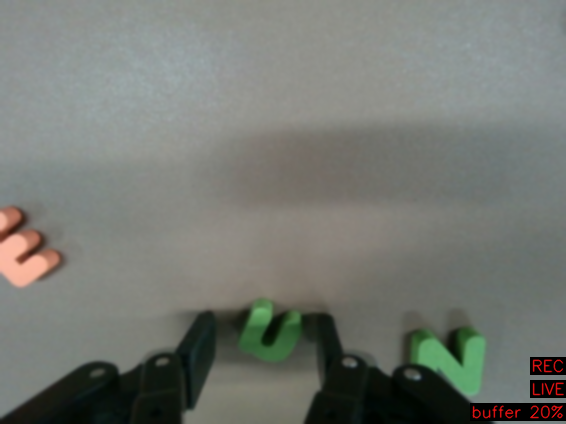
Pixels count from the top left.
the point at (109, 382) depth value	0.105 m
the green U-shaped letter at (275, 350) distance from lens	0.151 m
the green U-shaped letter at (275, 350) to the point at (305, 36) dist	0.129 m
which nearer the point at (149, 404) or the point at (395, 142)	The point at (149, 404)
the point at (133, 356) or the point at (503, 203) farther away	The point at (133, 356)
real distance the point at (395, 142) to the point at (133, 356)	0.153 m
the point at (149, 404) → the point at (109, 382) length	0.027 m
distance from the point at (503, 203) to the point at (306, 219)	0.082 m
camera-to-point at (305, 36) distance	0.125 m
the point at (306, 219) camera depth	0.143 m
